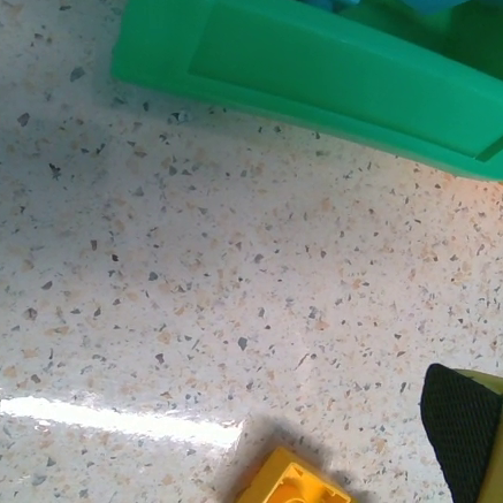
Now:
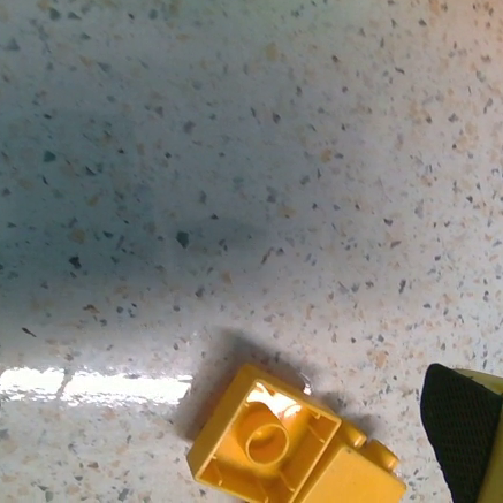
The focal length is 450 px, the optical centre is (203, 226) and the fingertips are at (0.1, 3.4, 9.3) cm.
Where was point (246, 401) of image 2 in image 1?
[278, 476]
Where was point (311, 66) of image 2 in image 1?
[353, 216]
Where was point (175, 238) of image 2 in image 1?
[237, 343]
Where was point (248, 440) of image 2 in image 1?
out of view
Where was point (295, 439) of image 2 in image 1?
out of view
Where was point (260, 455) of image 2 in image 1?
out of view
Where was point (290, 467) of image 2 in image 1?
out of view
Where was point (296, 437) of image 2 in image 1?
out of view
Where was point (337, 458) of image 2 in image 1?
out of view
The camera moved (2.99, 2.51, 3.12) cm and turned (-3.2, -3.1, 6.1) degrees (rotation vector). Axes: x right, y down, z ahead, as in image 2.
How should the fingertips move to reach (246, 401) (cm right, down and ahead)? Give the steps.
Same point in image 1: (278, 476)
Lens distortion: small
Without the rotation = (278, 476) rotated by (3.2, 3.1, -6.1) degrees = (325, 436)
Shift in x = 325 - 246 = 79 px
Pixels from centre = 325 - 203 = 122 px
Depth = (focal length * move right - pixels from centre * move ahead) / shift = (450 * 2.99 - 122 * 3.12) / 79 = (1345.5 - 380.64) / 79 = 964.86 / 79 = 12.2 cm
Right of the camera = (x - centre x) * depth / focal length = (246 - 203) * 12.2 / 450 = 1.2 cm
Down from the camera = (y - centre y) * depth / focal length = (401 - 226) * 12.2 / 450 = 4.7 cm
Offset = (right, down, depth) - fingertips = (1.2, 4.7, 12.2) - (0.1, 3.4, 9.3) = (1.1, 1.3, 2.9) cm
Between the fingers? no
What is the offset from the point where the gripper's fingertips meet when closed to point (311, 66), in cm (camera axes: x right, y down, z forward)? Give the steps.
Same point in image 1: (353, 216)
Lens distortion: small
Without the rotation = (353, 216) rotated by (3.2, 3.1, -6.1) degrees = (378, 173)
Shift in y = 173 - 66 = 107 px
Pixels from centre = 173 - 226 = -53 px
Depth = (focal length * move down - pixels from centre * move ahead) / shift = (450 * 2.51 - (-53) * 3.12) / 107 = (1129.5 - (-165.36)) / 107 = 1294.86 / 107 = 12.1 cm
Right of the camera = (x - centre x) * depth / focal length = (311 - 203) * 12.1 / 450 = 2.9 cm
Down from the camera = (y - centre y) * depth / focal length = (66 - 226) * 12.1 / 450 = -4.3 cm
Offset = (right, down, depth) - fingertips = (2.9, -4.3, 12.1) - (0.1, 3.4, 9.3) = (2.8, -7.7, 2.8) cm
Between the fingers? no
